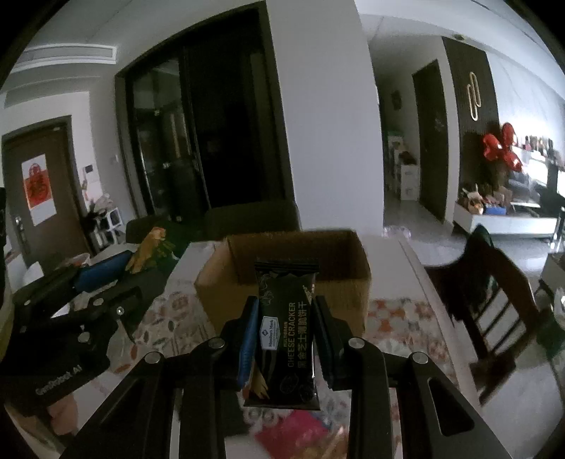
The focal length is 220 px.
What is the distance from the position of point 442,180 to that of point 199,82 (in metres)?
2.803

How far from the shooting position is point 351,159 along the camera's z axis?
48.60 inches

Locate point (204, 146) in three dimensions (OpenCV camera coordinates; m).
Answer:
(-0.629, -0.742, 1.477)

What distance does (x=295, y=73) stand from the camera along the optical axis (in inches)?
40.47

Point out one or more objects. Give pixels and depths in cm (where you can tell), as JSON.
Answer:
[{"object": "red packet", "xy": [293, 434]}, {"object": "dark glass-doored cabinet", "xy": [170, 141]}, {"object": "white pillar", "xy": [325, 124], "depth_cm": 115.9}]

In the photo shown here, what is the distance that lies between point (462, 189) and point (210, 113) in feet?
8.231

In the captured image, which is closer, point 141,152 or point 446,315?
point 446,315

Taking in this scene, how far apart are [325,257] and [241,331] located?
12.22 inches

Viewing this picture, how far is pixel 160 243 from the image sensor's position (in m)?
0.127

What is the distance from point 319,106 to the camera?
111.4 cm

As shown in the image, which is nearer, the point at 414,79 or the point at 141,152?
the point at 141,152

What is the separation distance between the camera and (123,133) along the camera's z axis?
139.5 centimetres

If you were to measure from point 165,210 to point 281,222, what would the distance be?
5.138 ft

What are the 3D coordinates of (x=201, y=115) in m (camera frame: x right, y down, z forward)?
(-0.640, -0.967, 1.363)

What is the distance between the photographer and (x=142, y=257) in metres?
0.127

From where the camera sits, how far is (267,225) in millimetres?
744

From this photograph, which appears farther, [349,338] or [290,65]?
[290,65]

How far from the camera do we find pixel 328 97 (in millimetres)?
1075
